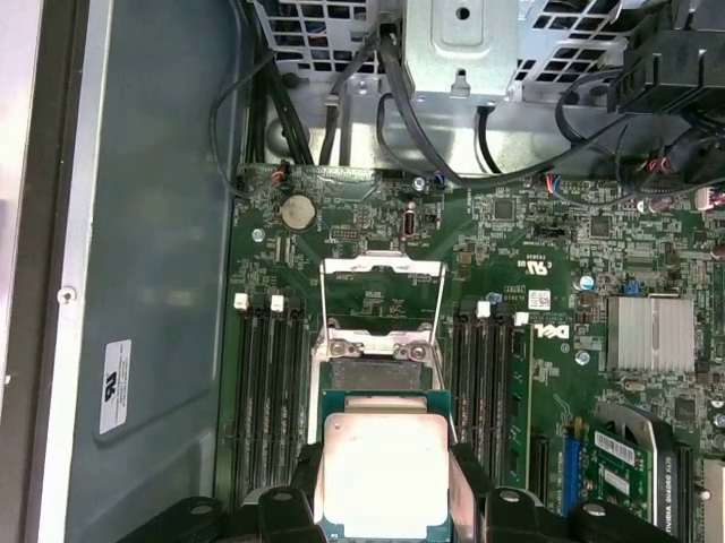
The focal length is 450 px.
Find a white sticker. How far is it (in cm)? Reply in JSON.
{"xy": [117, 368], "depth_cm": 15.5}
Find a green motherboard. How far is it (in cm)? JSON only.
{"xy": [519, 251], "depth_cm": 26.7}
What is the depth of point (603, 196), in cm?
26.9
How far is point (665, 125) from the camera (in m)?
0.267
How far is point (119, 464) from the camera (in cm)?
15.9
